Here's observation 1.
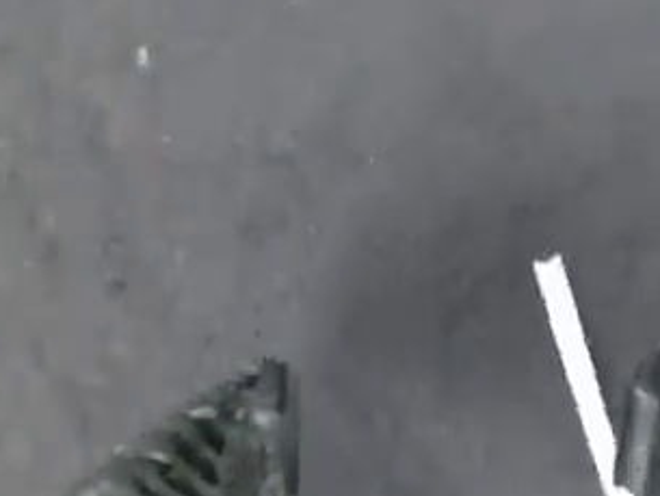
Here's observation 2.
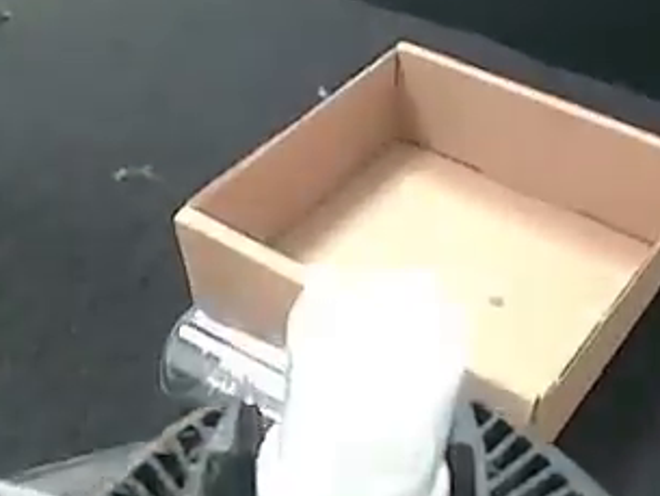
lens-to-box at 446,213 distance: 40.0 cm.
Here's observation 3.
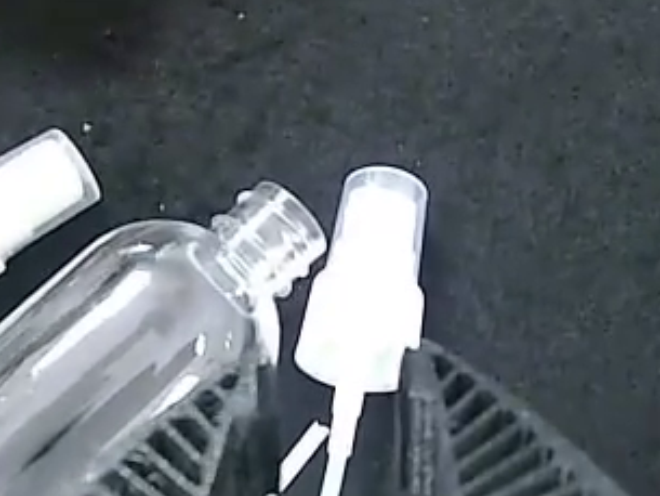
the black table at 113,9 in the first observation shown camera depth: 12.0 cm.
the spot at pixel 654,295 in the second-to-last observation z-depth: 36.4 cm.
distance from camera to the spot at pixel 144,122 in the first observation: 12.4 cm.
